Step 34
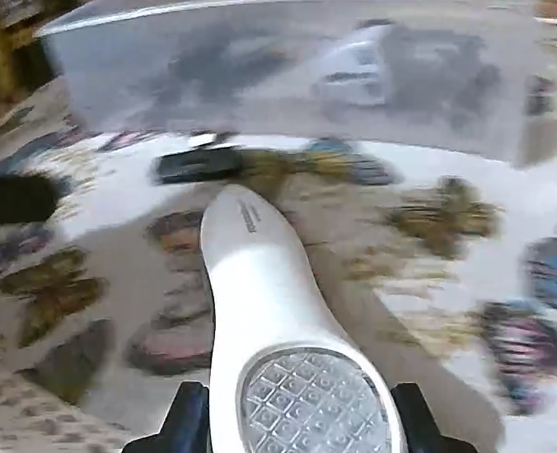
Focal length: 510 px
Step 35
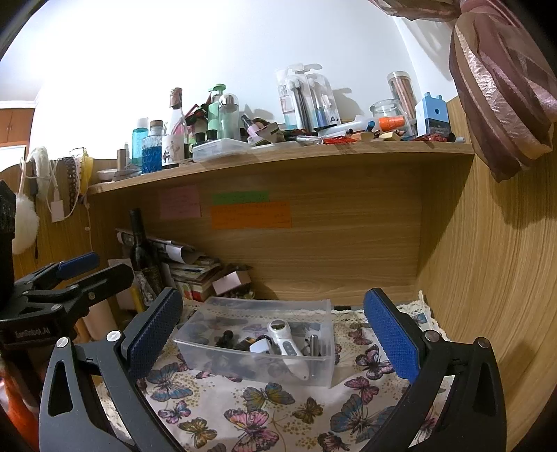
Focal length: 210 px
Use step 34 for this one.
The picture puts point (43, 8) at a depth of 0.378 m.
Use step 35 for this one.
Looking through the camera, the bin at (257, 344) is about 0.337 m away.
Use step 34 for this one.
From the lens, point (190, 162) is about 0.237 m away.
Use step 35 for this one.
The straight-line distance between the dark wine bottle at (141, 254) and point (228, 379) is 0.311 m.
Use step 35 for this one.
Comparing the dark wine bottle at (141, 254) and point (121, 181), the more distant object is the dark wine bottle at (141, 254).
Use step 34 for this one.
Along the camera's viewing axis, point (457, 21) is 0.180 m out.
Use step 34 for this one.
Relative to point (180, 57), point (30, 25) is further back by 0.139 m.
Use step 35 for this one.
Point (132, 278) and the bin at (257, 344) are 0.276 m apart.
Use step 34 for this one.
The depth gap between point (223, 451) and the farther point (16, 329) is 0.081 m.
